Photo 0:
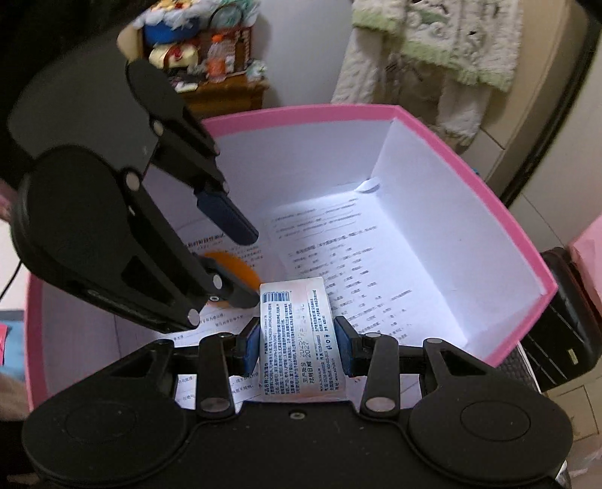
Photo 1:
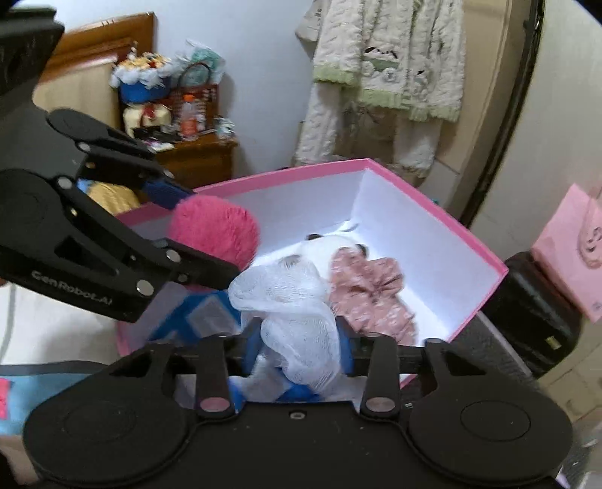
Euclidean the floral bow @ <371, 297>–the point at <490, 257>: 13.0 centimetres
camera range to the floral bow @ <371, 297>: 20.2 centimetres
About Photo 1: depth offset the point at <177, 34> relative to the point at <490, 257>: 60.1 centimetres
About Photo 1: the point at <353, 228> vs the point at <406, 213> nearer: the point at <406, 213>
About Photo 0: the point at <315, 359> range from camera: 12.2 centimetres
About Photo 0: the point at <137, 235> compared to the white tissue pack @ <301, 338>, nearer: the point at <137, 235>
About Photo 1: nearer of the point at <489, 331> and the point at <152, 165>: the point at <152, 165>
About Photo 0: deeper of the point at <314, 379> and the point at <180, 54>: the point at <180, 54>
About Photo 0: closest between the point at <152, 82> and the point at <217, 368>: the point at <217, 368>
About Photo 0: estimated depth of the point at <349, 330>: 11.9 centimetres
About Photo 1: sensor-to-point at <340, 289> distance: 19.7 centimetres
